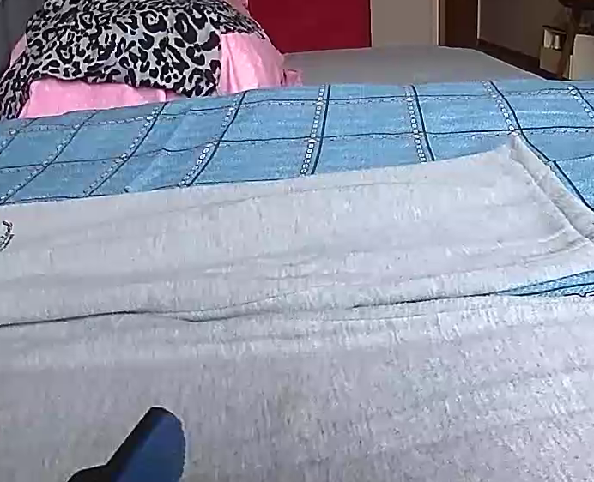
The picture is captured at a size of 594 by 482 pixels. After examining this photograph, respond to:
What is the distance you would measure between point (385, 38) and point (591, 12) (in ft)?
4.949

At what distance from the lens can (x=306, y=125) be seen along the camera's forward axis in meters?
0.692

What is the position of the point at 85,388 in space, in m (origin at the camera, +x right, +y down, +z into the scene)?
(-0.115, 0.075, 0.259)

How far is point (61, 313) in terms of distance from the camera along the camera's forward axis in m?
0.324

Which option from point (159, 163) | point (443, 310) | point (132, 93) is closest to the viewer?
point (443, 310)

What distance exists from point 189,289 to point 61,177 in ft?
1.325

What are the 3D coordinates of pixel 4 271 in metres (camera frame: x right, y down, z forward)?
(-0.250, 0.022, 0.399)

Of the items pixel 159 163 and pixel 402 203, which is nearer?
pixel 402 203

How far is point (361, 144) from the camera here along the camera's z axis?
62.7cm

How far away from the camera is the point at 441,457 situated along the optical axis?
19.4 cm

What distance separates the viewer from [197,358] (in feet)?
0.899

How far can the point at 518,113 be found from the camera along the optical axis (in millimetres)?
667

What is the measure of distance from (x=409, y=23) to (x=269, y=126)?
3444mm

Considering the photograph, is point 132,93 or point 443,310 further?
point 132,93

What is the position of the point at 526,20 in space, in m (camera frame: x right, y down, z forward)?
(1.937, -1.987, 4.050)

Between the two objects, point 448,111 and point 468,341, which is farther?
point 448,111

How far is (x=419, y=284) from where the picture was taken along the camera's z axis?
319 millimetres

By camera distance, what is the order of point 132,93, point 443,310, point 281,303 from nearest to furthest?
point 443,310
point 281,303
point 132,93

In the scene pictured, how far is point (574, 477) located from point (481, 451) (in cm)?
4.0

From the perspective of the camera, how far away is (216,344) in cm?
28.4

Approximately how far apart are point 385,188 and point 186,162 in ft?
0.909

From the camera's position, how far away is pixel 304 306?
1.019 ft

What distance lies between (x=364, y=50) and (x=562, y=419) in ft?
9.003
